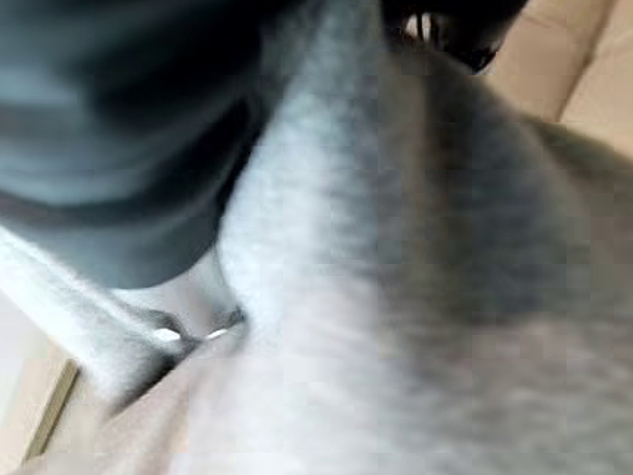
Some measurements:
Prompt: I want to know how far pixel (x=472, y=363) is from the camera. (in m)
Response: 0.062 m

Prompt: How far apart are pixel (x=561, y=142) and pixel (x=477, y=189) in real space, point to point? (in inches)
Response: 0.6 in

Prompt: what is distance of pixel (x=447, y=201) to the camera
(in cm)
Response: 7.0 cm

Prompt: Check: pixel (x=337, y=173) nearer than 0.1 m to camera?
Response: Yep

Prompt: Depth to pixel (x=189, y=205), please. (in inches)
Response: 2.5 in

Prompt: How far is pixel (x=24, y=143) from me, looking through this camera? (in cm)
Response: 5.3 cm

